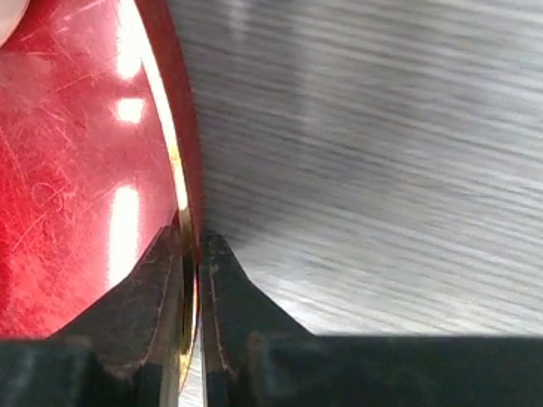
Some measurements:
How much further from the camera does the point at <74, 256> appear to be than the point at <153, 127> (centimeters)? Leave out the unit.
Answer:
2.4
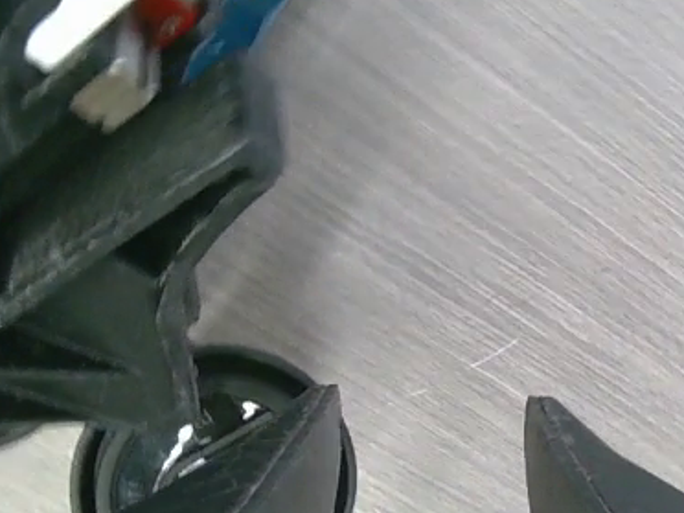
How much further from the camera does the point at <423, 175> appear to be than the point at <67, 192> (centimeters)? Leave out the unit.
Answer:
21.9
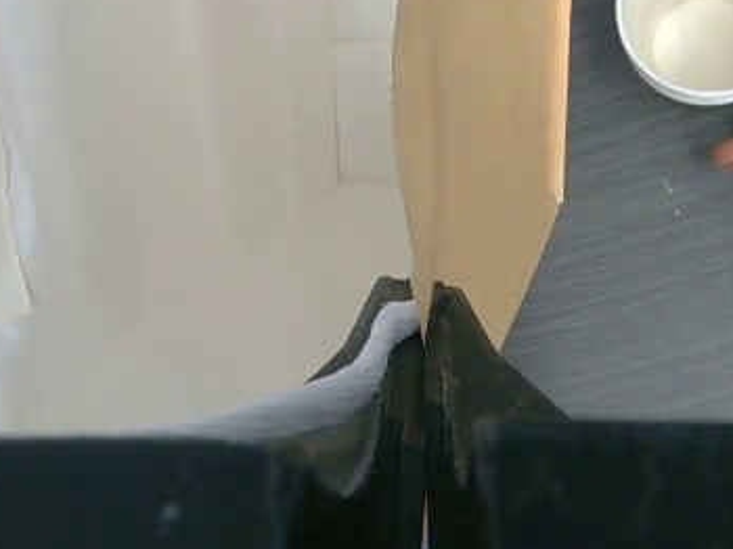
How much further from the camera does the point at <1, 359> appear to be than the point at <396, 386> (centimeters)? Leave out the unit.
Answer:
24.7
